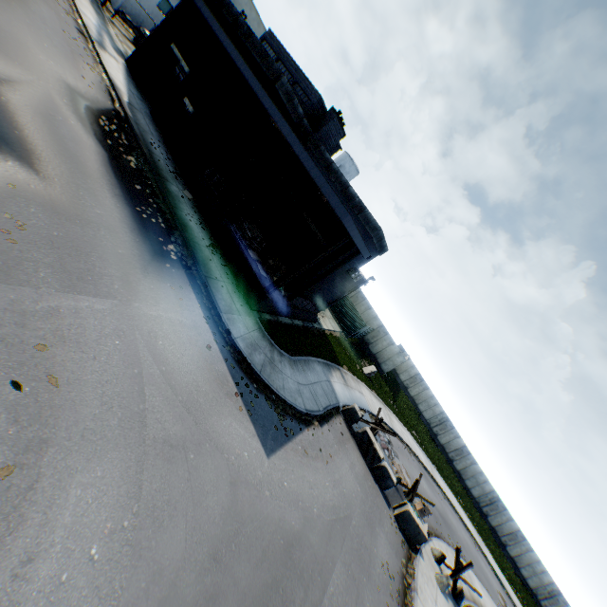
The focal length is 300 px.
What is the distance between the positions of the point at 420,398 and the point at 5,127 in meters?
47.9

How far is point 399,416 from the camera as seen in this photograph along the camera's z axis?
3091 cm

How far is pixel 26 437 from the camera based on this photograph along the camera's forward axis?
15.1ft

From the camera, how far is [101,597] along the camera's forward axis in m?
4.30

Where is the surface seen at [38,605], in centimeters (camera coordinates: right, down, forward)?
(-329, 375, 377)

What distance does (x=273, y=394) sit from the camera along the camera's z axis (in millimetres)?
11617

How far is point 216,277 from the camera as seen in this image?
42.2 feet

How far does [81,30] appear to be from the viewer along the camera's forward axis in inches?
642

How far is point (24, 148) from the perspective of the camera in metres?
7.92

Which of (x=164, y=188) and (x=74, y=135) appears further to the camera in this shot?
(x=164, y=188)

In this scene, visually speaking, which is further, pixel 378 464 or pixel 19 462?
pixel 378 464

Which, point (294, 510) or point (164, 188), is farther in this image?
point (164, 188)

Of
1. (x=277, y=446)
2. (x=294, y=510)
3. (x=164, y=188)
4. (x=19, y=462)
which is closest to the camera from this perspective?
(x=19, y=462)

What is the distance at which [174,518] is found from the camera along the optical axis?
5.82 meters

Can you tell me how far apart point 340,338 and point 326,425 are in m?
14.7

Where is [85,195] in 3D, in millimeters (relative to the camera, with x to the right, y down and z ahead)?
(-6415, -3173, 8945)

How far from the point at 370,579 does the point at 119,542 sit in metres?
9.32

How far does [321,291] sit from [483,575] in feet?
85.4

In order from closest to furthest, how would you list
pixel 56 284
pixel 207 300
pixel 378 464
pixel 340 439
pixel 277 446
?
1. pixel 56 284
2. pixel 277 446
3. pixel 207 300
4. pixel 340 439
5. pixel 378 464

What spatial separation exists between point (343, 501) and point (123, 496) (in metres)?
9.07

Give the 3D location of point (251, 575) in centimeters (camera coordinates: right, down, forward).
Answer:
(-111, 585, 654)

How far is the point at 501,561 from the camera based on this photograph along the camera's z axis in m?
33.3

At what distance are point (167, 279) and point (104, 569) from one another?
7.50 metres
